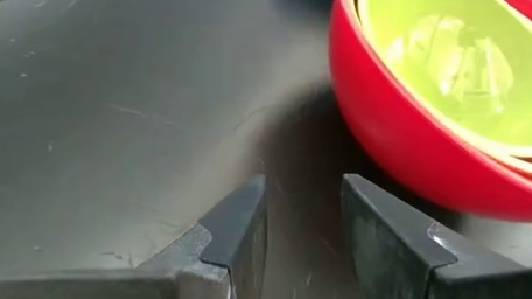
1. Where should a robot be, left or right of the red bowl @ (x=450, y=174), to push it away from the side edge of the picture it's nearest?
right
2. If the red bowl @ (x=450, y=174) slid sideways at a constant speed, which way, right or left, would get it out of the photo later?
left
3. Which way should the small green bowl @ (x=469, y=57) slide to get closer to the centre of the photo, left or right?
left
